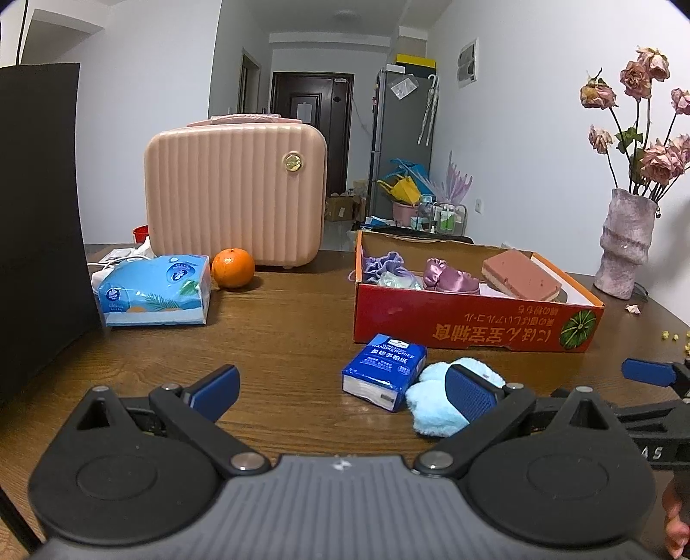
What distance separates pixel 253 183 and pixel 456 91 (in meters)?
2.36

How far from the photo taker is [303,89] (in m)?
4.01

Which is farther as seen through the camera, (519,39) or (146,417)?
(519,39)

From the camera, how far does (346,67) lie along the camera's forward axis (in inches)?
150.53

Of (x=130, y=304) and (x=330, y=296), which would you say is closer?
(x=130, y=304)

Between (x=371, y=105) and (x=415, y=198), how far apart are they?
2.45m

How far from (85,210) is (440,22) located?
3991 millimetres

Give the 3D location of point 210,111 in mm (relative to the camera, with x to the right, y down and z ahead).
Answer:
(-1108, -1480, 2237)

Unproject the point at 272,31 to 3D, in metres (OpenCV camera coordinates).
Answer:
(-0.984, -3.558, 3.335)

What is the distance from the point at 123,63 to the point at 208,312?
3.14 m

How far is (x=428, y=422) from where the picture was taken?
0.726ft

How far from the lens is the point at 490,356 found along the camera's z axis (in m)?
0.33

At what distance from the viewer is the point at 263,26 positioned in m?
3.03

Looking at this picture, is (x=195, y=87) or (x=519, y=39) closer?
(x=519, y=39)

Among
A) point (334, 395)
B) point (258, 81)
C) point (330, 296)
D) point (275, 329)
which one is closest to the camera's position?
point (334, 395)

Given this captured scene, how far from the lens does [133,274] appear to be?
32.8 centimetres

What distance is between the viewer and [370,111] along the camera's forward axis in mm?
4165

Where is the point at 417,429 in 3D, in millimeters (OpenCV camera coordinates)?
(57, 109, 229)

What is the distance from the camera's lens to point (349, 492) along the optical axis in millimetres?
51

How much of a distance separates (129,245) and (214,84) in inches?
91.02

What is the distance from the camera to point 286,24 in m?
3.12

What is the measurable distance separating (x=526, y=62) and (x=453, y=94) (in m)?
1.14

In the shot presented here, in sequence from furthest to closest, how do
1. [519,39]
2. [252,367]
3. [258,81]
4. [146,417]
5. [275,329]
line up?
1. [258,81]
2. [519,39]
3. [275,329]
4. [252,367]
5. [146,417]
